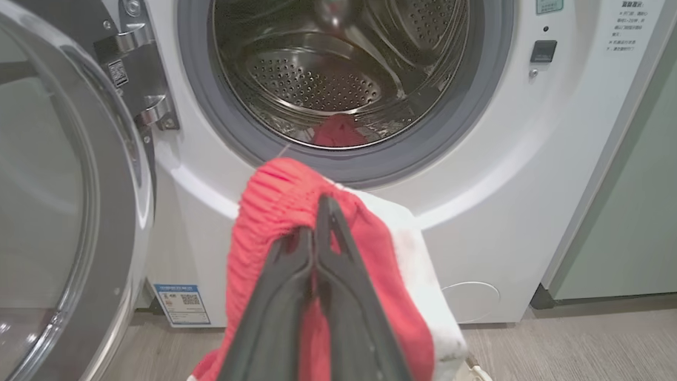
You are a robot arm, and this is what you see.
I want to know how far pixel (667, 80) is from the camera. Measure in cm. around 37.7 cm
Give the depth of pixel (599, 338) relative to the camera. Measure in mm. around 656 mm
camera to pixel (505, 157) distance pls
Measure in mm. around 445 mm
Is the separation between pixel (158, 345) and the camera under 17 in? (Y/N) N
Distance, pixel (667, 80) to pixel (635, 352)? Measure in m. around 0.490 m
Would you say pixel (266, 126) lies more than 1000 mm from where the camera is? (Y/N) N
